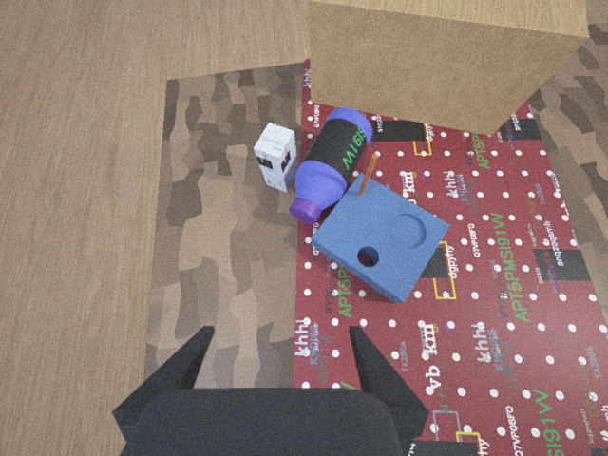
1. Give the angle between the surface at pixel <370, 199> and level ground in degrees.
roughly 0 degrees
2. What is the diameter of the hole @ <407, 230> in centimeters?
roughly 4 cm
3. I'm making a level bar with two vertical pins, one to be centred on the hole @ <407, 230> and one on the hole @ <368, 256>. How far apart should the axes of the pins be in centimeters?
roughly 5 cm
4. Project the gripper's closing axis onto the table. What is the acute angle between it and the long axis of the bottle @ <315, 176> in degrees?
roughly 64 degrees
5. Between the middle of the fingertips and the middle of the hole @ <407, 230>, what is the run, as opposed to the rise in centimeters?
roughly 13 cm
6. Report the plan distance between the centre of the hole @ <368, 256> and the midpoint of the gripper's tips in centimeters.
roughly 9 cm
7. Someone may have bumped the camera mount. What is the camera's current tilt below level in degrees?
roughly 71 degrees
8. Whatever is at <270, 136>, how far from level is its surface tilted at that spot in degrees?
roughly 0 degrees
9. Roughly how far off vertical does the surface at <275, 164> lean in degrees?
roughly 0 degrees
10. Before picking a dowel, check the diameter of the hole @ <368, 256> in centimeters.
roughly 2 cm
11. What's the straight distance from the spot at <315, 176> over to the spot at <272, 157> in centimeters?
roughly 4 cm
